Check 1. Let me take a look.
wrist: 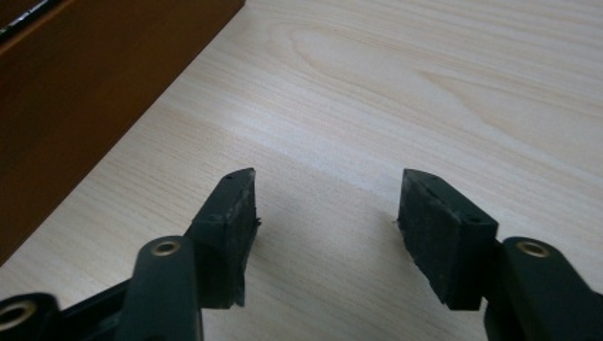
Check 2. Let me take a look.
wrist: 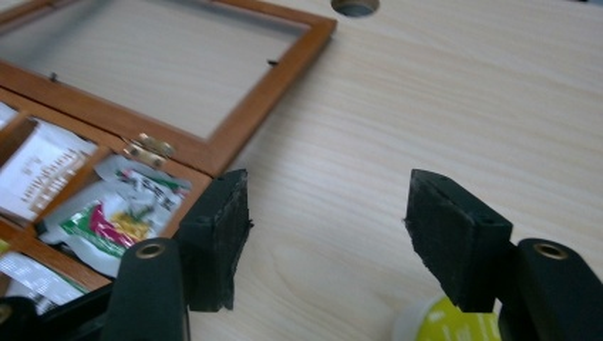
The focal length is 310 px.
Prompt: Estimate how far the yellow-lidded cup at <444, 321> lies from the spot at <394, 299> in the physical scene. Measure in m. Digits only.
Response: 0.069

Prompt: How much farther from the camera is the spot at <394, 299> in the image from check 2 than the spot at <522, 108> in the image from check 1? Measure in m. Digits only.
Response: 0.046

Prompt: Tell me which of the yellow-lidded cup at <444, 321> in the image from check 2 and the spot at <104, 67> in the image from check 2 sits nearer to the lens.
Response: yellow-lidded cup at <444, 321> in the image from check 2

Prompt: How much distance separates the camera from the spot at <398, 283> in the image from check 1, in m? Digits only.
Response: 0.100

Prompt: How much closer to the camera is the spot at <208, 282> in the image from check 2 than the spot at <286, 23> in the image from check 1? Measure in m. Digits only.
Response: 0.095

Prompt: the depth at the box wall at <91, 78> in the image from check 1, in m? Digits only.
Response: 0.112

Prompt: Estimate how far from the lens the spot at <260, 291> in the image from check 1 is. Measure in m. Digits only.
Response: 0.101

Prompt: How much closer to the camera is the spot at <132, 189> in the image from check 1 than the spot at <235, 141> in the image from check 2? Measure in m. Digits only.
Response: 0.058

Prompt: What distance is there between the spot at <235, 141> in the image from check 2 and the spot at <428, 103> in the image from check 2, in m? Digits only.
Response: 0.162

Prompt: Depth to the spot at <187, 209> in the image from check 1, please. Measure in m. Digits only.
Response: 0.117

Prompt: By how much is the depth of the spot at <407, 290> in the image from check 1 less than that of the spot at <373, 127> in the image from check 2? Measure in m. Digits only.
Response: 0.140

